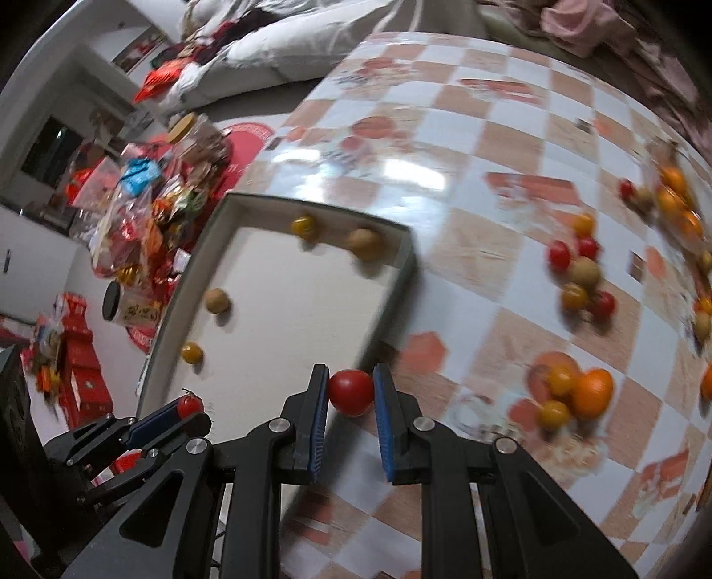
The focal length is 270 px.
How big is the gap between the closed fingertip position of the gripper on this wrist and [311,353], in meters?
0.09

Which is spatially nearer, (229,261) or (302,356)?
(302,356)

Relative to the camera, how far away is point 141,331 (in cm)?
63.5

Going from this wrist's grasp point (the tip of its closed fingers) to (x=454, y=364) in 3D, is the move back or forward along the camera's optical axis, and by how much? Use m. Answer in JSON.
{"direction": "forward", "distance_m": 0.050}

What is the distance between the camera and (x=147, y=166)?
60.1cm

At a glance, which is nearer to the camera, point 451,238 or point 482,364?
point 482,364

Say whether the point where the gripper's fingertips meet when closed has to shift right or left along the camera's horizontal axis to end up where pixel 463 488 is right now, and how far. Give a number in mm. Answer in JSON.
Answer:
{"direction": "right", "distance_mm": 24}

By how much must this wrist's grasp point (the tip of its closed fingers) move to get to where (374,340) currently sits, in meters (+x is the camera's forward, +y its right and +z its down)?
(0.053, 0.016, -0.012)

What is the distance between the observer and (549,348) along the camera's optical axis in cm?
15.6

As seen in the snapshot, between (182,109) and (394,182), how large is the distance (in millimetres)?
2579

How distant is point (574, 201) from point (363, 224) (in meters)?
0.19

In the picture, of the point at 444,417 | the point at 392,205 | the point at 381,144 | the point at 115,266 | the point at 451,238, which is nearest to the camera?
the point at 444,417

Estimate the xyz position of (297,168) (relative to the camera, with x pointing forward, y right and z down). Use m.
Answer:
(0.279, -0.058, -0.153)

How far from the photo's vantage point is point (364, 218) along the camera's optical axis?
0.20 meters

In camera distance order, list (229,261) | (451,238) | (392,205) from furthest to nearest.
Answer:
1. (229,261)
2. (392,205)
3. (451,238)

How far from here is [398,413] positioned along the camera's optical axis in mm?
81

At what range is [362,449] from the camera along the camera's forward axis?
185mm

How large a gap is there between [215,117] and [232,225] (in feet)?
6.49

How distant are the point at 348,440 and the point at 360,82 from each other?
0.43 meters

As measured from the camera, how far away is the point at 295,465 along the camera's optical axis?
0.203 feet

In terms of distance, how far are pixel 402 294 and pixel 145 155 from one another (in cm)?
97.5

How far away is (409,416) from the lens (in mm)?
80

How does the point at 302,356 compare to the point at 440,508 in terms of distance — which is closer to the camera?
the point at 440,508

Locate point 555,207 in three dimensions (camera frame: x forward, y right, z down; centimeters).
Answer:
(17.4, 17.6, -8.2)

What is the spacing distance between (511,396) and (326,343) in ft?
0.48

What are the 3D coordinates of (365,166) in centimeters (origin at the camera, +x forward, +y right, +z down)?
(24.7, 1.6, -13.5)

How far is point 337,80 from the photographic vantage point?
311mm
